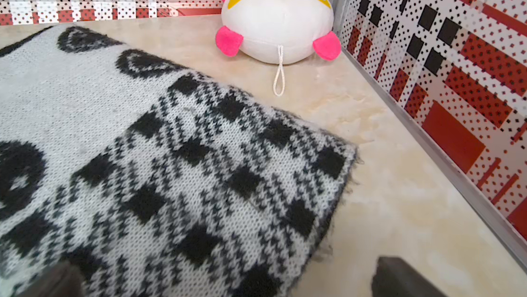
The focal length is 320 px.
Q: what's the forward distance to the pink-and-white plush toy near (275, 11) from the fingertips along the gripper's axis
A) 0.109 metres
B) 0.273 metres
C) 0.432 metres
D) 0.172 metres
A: B
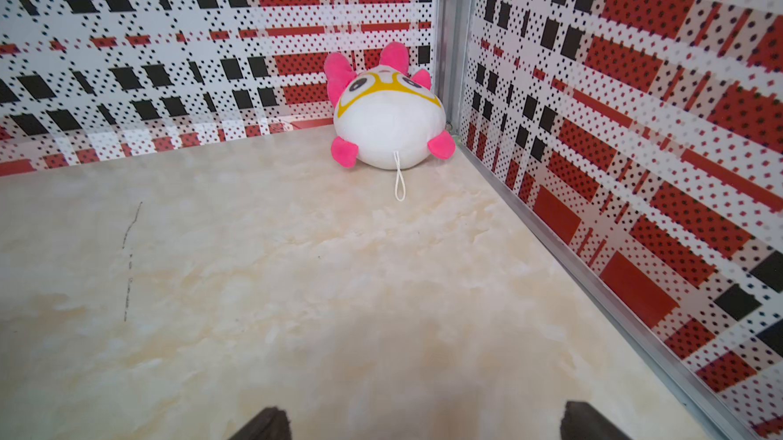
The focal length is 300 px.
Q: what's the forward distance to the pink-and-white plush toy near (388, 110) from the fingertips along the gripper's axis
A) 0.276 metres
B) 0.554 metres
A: A
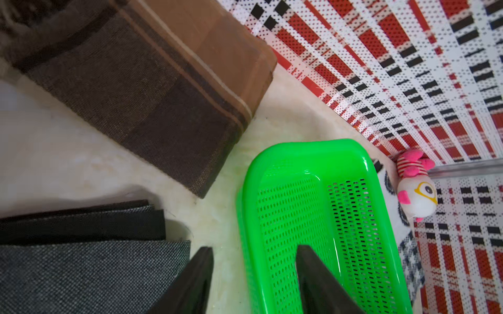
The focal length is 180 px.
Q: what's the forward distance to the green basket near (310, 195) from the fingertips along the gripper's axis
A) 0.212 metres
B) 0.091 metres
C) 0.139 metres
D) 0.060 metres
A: A
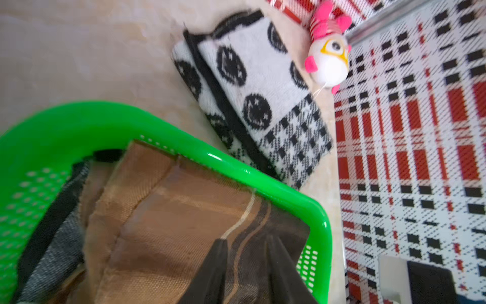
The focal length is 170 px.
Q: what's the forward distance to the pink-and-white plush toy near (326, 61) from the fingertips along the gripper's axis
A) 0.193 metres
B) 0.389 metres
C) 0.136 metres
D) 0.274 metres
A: B
